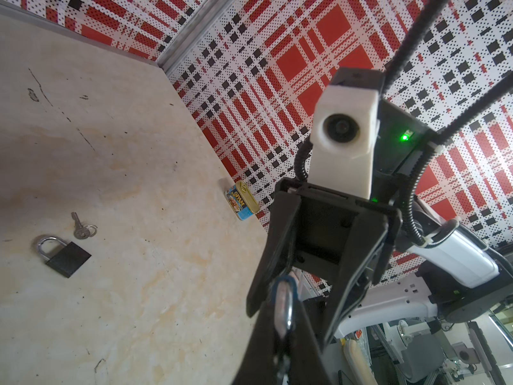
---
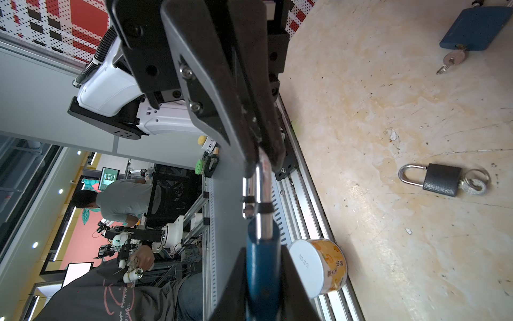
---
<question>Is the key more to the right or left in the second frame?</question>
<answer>Right.</answer>
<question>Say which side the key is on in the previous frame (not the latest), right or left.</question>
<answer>Left.</answer>
